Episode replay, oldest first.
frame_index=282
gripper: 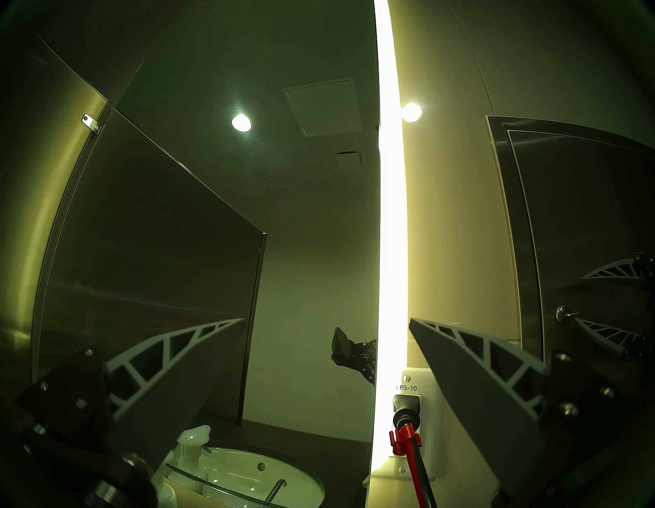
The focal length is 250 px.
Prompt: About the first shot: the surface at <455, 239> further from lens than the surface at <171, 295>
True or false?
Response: false

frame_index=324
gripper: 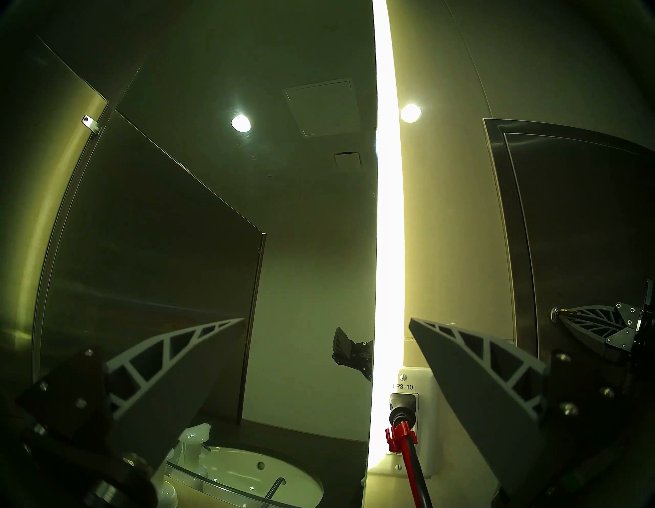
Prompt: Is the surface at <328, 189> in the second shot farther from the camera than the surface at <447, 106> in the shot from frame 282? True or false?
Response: true

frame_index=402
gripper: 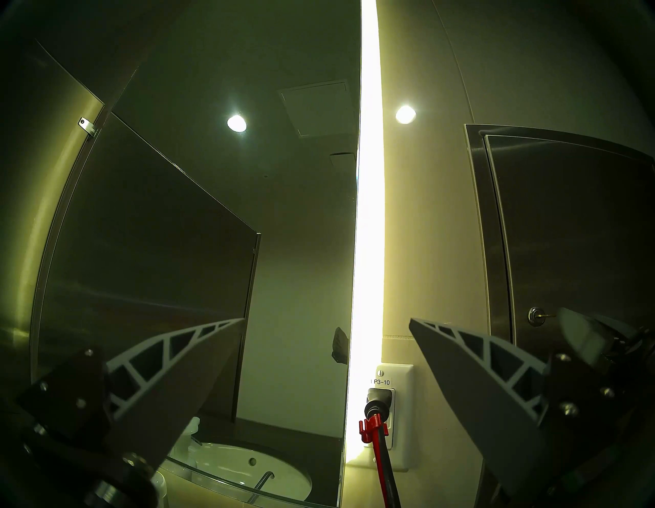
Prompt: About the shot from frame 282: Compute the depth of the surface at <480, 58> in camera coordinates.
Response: roughly 0.377 m

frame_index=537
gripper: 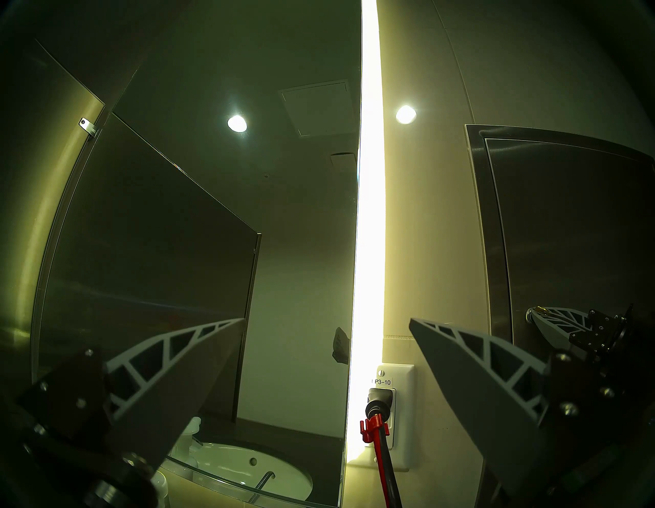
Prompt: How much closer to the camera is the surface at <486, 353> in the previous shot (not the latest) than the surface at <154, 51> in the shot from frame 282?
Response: 0.499 m

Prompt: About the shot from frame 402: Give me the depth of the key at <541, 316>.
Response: roughly 0.237 m

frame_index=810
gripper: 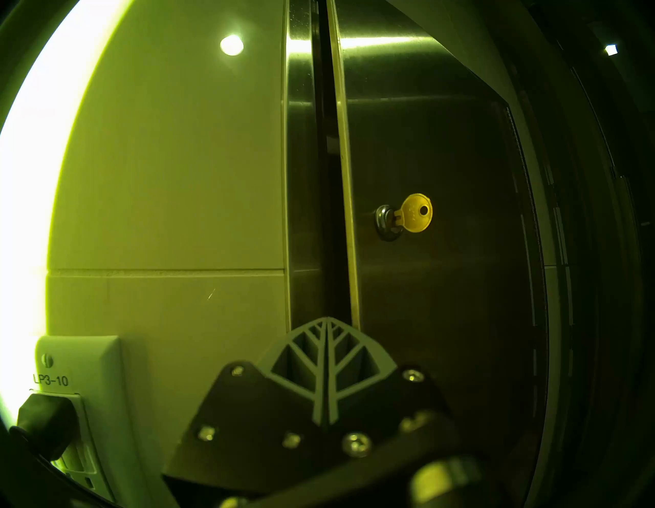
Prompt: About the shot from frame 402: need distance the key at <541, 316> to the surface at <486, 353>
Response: roughly 0.252 m

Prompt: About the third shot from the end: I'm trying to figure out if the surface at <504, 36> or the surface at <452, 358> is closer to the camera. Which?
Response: the surface at <452, 358>

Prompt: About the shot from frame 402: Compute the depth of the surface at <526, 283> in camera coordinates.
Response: roughly 0.250 m

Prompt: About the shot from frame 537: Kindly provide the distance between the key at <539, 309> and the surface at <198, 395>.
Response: roughly 0.325 m

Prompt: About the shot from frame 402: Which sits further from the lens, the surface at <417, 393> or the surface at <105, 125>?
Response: the surface at <105, 125>

